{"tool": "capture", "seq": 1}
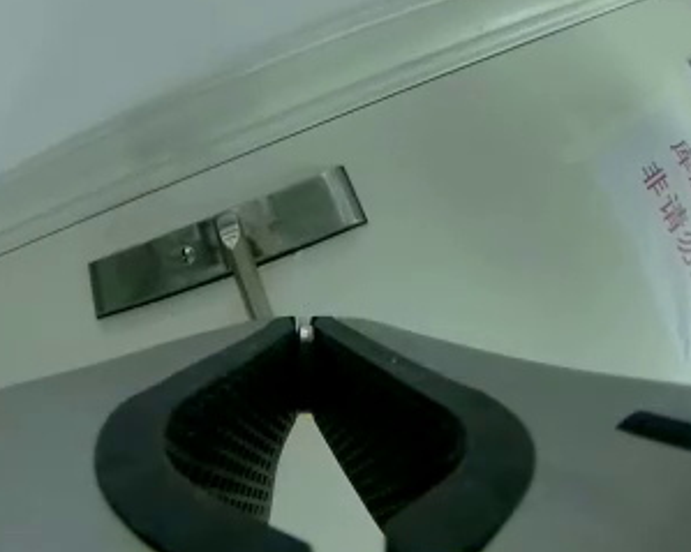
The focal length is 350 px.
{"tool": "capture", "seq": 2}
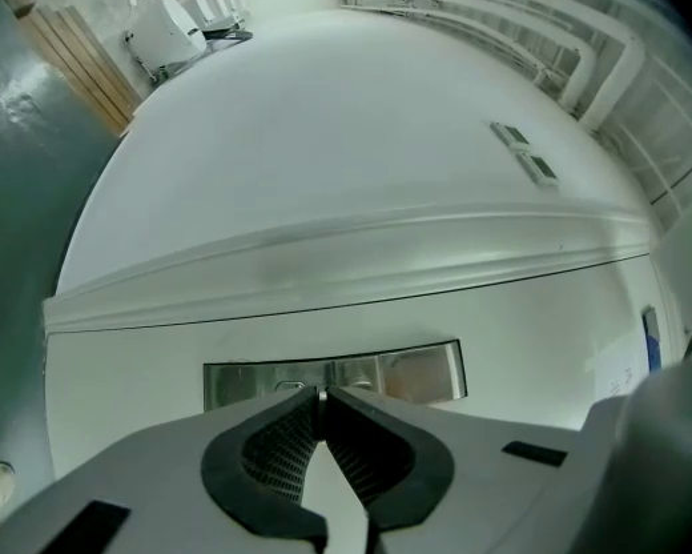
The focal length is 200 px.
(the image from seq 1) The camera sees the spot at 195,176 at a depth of 367 mm.
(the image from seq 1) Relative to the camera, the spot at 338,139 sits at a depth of 370 mm.
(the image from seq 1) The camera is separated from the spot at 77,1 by 384 mm.
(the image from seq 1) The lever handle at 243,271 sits 358 mm from the camera.
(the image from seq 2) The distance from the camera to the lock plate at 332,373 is 205 mm.
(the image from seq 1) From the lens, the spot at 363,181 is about 369 mm away.
